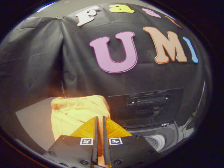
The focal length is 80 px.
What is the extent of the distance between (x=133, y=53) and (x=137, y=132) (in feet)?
1.56

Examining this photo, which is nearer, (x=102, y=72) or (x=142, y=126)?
(x=142, y=126)

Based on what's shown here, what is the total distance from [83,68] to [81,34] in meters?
0.32

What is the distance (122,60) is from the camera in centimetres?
44.4

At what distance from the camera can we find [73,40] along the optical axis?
0.45m

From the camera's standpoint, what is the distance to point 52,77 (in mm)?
432

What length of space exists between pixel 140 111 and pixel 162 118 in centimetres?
13.5

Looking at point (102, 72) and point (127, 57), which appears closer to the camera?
point (127, 57)

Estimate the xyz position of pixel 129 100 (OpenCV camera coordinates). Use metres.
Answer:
(0.072, 0.071, 0.287)

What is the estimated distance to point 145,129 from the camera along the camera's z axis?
0.922ft

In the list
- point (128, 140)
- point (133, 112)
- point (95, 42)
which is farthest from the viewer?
point (95, 42)

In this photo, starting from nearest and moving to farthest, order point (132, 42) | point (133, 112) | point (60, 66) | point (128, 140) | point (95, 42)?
point (128, 140)
point (133, 112)
point (132, 42)
point (95, 42)
point (60, 66)

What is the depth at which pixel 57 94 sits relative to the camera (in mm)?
494

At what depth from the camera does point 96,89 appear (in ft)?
1.82

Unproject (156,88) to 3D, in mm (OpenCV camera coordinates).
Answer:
(296, 32, 442)

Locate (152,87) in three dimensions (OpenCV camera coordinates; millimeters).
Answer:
(261, 20, 449)

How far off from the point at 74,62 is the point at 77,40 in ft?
0.67

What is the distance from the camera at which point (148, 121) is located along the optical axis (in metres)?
0.29

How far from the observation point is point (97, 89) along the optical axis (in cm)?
55.4

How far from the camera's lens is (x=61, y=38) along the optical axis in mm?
413

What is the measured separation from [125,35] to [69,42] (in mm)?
425

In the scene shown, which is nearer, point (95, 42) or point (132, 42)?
point (132, 42)

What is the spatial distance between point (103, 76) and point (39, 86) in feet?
1.50
